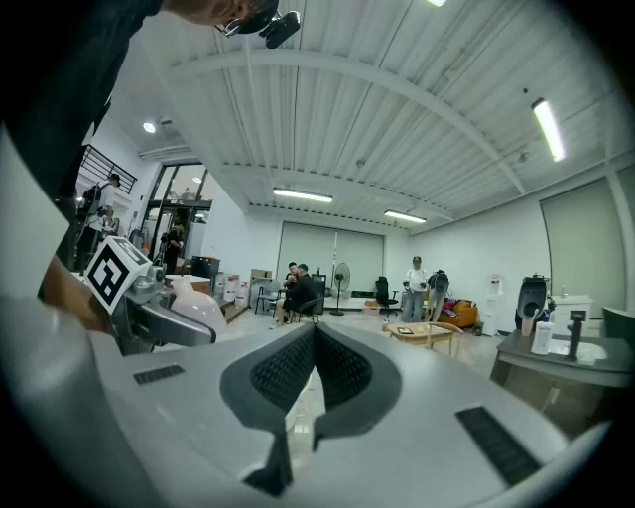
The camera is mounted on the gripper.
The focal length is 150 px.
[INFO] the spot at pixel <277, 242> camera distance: 4.3 m.
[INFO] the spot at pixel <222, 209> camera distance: 4.2 m.
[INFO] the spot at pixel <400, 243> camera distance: 4.7 m.
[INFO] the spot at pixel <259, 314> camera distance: 3.1 m.
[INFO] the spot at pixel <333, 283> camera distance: 4.4 m.
